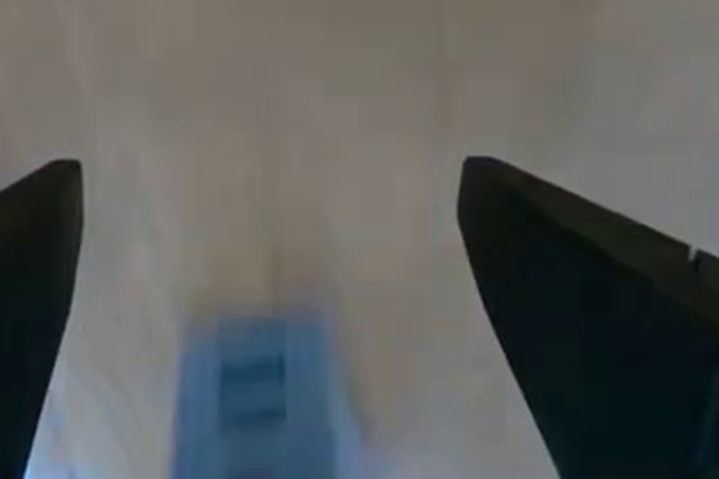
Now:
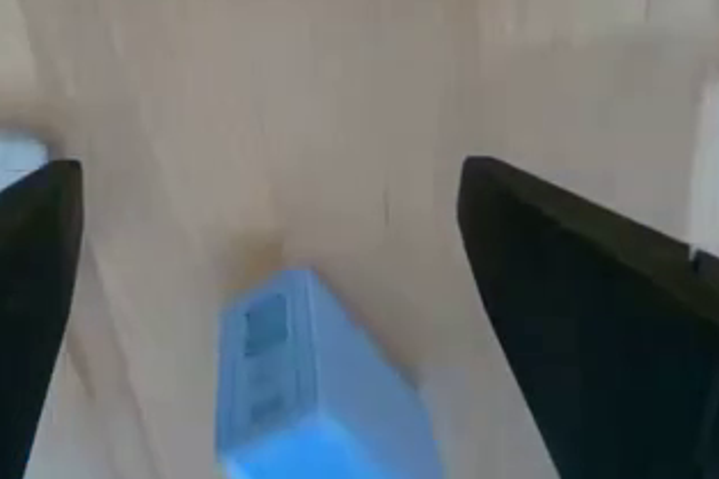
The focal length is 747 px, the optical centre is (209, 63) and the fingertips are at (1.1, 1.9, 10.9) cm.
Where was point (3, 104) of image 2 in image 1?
out of view
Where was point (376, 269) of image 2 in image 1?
[383, 318]
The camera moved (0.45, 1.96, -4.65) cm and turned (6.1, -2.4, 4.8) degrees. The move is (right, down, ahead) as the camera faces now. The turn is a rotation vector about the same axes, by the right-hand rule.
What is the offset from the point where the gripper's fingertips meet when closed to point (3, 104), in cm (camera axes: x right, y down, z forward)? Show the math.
Same point in image 1: out of view, so can't triangulate
Estimated depth: about 16.8 cm
Right of the camera = (x - centre x) * depth / focal length = (3 - 209) * 16.8 / 747 = -4.6 cm
Down from the camera = (y - centre y) * depth / focal length = (104 - 63) * 16.8 / 747 = 0.9 cm
From the fingertips = (right, down, depth) - fingertips = (-4.6, 0.9, 16.8) - (1.1, 1.9, 10.9) = (-5.7, -1.0, 5.9) cm
Would closing now pinch that exact spot? no
